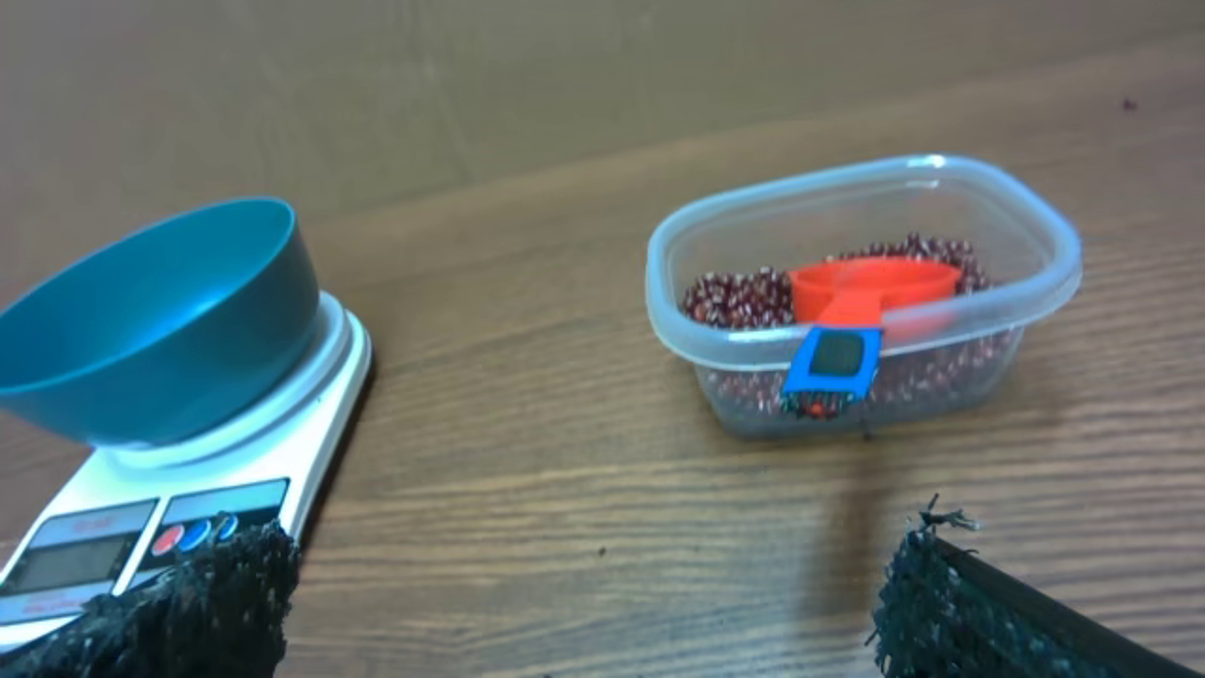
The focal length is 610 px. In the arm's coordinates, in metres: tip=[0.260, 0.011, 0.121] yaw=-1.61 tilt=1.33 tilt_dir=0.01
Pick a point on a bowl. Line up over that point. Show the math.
Bowl: pixel (208, 341)
Spot straight below the gripper: below the image
Gap right in the image ≈ -0.192 m
Gap up in the image ≈ 0.161 m
Image right, in the arm's axes = (cos(yaw), sin(yaw)) = (cos(-1.61), sin(-1.61)) = (-0.039, -0.999)
Image up, in the arm's axes = (-sin(yaw), cos(yaw)) = (0.999, -0.039)
Move = gap right * image right + gap up * image up = -0.192 * (-0.039, -0.999) + 0.161 * (0.999, -0.039) = (0.168, 0.186) m
Target = tip + move = (0.260, 0.011) + (0.168, 0.186) = (0.428, 0.197) m
Distance to move = sqrt(0.168^2 + 0.186^2) = 0.251 m
Already lined up (within 0.02 m)? 0.251 >= 0.02, so no
